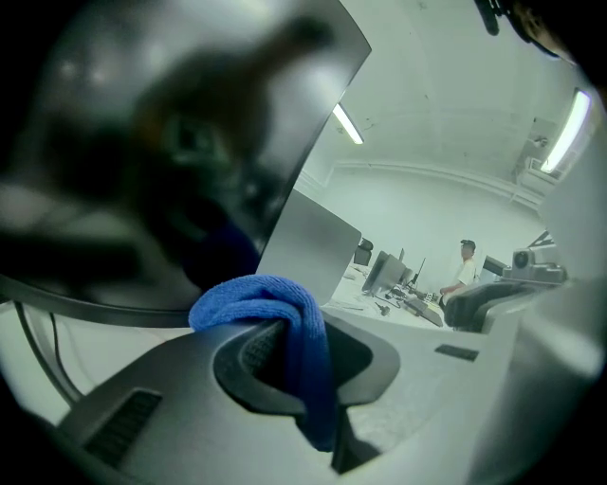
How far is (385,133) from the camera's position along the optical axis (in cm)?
233.5

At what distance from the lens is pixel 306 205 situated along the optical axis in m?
0.25

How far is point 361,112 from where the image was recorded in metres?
2.10

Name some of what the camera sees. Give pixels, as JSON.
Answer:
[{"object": "bunched blue microfibre cloth", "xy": [278, 306]}]

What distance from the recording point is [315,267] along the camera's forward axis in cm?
32.3

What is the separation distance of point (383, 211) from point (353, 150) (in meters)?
1.91

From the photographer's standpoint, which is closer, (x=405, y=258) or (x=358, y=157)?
(x=405, y=258)

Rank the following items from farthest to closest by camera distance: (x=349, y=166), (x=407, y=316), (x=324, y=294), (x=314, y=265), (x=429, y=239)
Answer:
(x=349, y=166), (x=429, y=239), (x=407, y=316), (x=324, y=294), (x=314, y=265)

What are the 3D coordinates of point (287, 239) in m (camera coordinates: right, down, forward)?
(-0.025, 0.000, 0.252)

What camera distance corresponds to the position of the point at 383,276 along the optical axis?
741 millimetres

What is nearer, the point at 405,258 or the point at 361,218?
the point at 405,258

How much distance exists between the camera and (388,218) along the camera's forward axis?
8.806ft

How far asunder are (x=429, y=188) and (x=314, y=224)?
10.858 ft

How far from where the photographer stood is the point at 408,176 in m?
2.51

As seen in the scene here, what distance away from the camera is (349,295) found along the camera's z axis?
61.1 centimetres

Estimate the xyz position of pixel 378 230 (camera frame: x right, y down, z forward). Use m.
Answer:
(1.604, -0.177, 2.773)

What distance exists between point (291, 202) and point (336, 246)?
170 millimetres

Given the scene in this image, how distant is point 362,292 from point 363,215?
269.4cm
